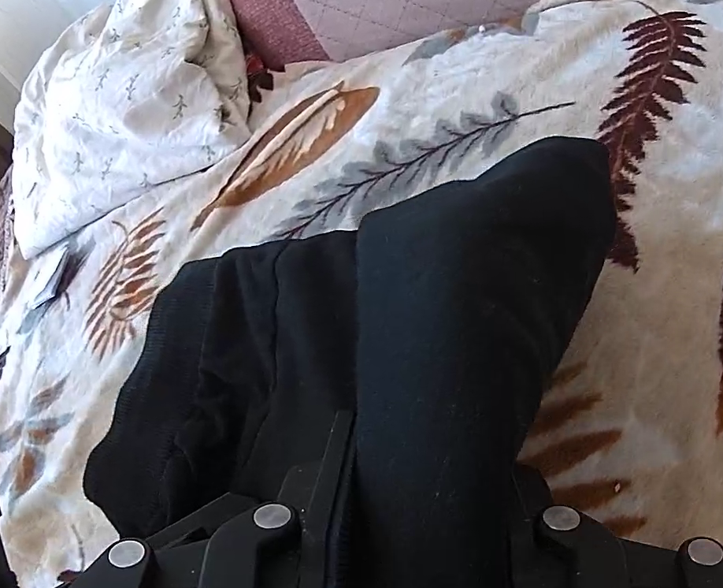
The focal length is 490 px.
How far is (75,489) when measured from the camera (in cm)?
28.8

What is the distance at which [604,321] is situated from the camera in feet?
0.596

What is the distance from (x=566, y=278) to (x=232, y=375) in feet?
0.364

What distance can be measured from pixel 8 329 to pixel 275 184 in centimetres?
45.2

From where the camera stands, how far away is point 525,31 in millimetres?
319

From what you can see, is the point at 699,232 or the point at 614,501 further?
the point at 699,232

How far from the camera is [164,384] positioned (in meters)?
0.172

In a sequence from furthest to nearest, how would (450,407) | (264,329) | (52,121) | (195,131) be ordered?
(52,121)
(195,131)
(264,329)
(450,407)

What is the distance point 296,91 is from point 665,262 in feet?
1.182

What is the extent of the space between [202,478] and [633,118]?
0.877 feet

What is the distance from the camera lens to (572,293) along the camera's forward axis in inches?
4.74

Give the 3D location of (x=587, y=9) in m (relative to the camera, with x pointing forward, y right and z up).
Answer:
(0.296, 0.168, 0.221)

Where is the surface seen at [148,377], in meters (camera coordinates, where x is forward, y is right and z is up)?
(0.175, -0.084, -0.032)

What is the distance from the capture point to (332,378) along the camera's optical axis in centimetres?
13.8

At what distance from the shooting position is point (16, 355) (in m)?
0.454

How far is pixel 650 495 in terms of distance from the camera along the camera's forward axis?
0.139 meters

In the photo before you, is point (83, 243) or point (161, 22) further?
point (83, 243)

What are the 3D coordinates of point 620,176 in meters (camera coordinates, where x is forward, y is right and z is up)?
(0.210, 0.127, 0.059)

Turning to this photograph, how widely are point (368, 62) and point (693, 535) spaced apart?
16.25 inches

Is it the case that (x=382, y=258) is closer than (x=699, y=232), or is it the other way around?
(x=382, y=258)

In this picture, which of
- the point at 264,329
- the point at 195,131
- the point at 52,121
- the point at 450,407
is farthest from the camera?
the point at 52,121

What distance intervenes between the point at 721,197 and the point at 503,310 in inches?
6.17

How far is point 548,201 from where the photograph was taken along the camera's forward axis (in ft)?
0.412
